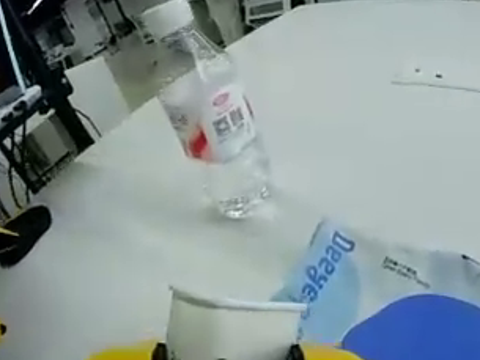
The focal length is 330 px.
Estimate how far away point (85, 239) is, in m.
0.340
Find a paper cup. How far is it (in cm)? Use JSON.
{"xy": [228, 345], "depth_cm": 10.0}
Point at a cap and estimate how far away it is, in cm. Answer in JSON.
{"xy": [162, 21], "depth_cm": 18.9}
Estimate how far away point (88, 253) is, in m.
0.318
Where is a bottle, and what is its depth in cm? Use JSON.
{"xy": [200, 91], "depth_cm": 20.9}
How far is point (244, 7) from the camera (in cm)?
270.5
